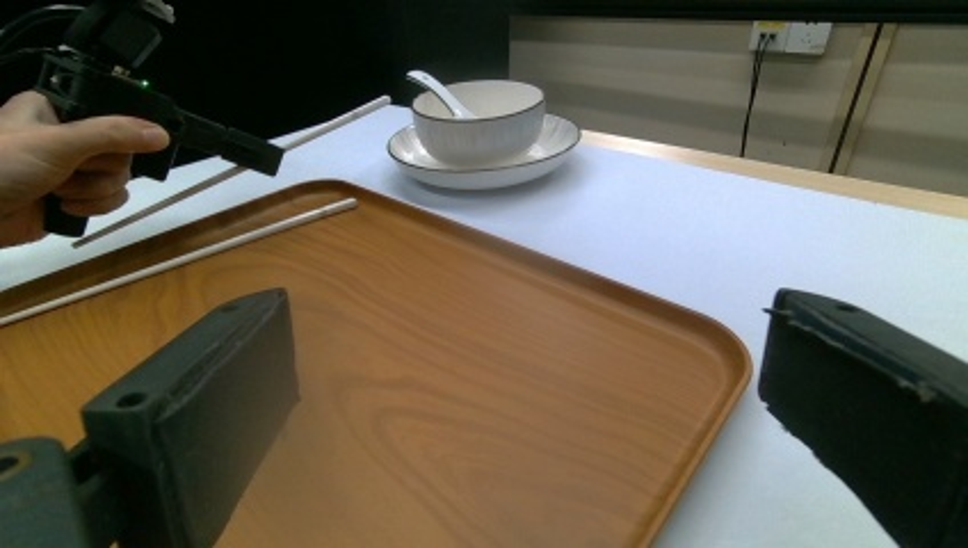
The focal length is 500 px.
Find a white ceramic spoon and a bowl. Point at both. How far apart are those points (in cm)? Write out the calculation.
White ceramic spoon: pixel (418, 76), depth ≈ 45.2 cm
Bowl: pixel (469, 142), depth ≈ 39.0 cm
Gap across the image ≈ 9.1 cm
Depth gap = 45.2 - 39.0 = 6.2 cm
Distance = √(gap across the image² + depth gap²) = √(9.1² + 6.2²) = 11.0 cm
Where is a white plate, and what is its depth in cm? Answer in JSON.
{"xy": [519, 170], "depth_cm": 39.8}
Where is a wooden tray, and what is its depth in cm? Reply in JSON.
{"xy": [521, 391], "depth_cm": 23.0}
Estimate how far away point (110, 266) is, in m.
0.34
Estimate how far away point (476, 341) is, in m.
0.26
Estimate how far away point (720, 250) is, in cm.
33.0
